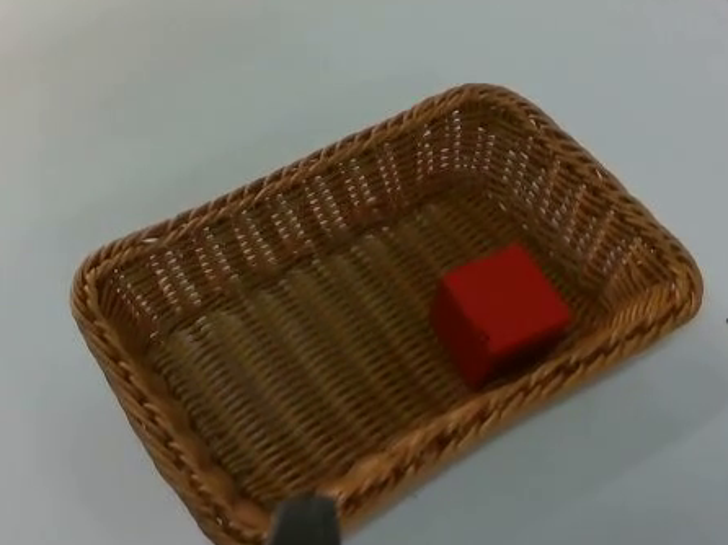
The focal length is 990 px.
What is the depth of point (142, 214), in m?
0.613
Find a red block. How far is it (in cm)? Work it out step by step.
Position in the image: (497, 315)
Edge pixels: (444, 343), (547, 280)
Apparent size = sqrt((547 - 444)^2 + (343 - 280)^2) = 121 px
Physical size ≈ 6.3 cm
Distance = focal length * physical size / apparent size = 990 * 6.3 / 121 = 51.5 cm
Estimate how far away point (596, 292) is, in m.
0.567
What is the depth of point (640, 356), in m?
0.560
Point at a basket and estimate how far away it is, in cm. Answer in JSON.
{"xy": [257, 330], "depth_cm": 55.2}
